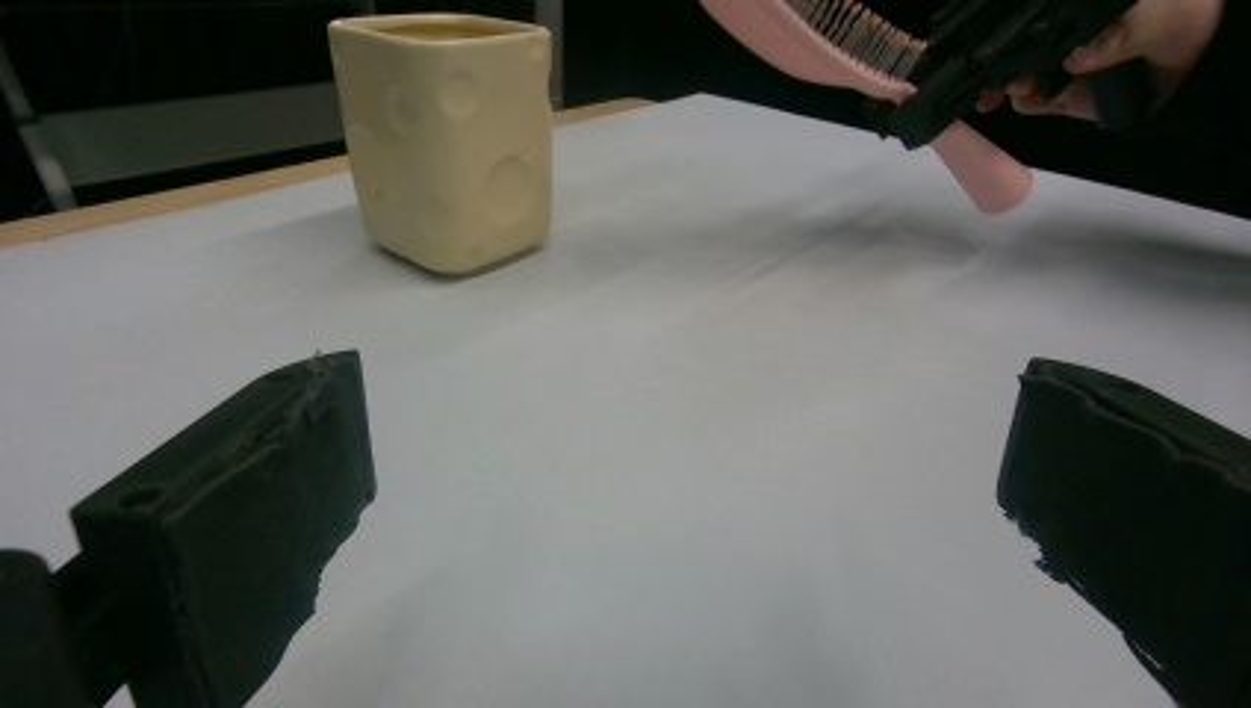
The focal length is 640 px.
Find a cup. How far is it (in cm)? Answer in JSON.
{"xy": [441, 75], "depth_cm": 26.4}
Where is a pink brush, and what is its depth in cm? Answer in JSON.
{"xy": [821, 36], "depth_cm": 28.4}
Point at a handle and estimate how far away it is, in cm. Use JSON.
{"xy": [995, 181], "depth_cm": 33.9}
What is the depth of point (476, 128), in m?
0.285
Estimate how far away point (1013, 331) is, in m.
0.313
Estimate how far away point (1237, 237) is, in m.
0.441
